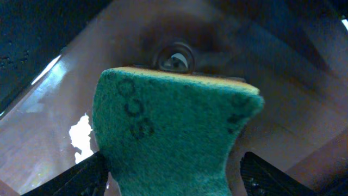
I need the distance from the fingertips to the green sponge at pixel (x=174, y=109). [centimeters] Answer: 3.6
